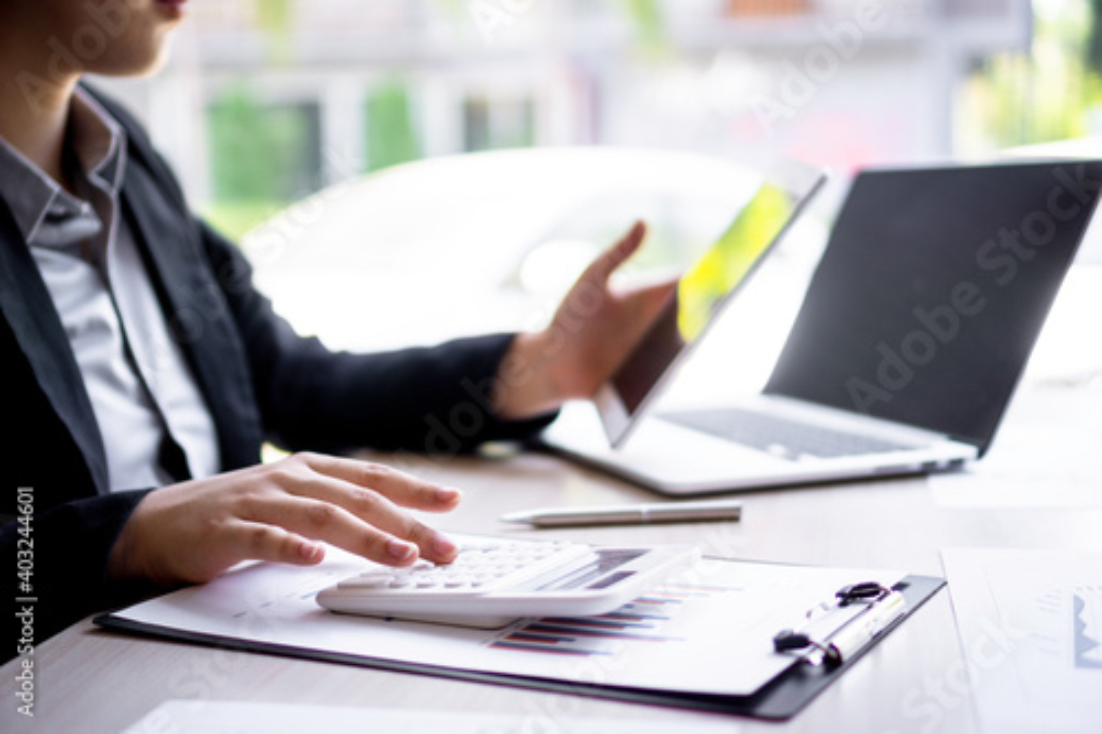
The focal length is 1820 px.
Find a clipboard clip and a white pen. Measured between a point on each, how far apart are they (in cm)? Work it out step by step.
Clipboard clip: at (849, 631), depth ≈ 73.5 cm
White pen: at (629, 514), depth ≈ 95.7 cm
Gap across the image ≈ 8.5 cm
Depth gap = 95.7 - 73.5 = 22.2 cm
Total distance = sqrt(gap across the image^2 + depth gap^2) = sqrt(8.5^2 + 22.2^2) = 23.8 cm
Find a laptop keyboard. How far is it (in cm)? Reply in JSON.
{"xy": [779, 435], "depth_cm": 115.7}
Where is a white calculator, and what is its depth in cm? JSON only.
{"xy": [508, 580], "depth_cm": 78.4}
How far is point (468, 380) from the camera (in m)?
1.223
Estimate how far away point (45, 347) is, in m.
1.010
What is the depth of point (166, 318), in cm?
121.1
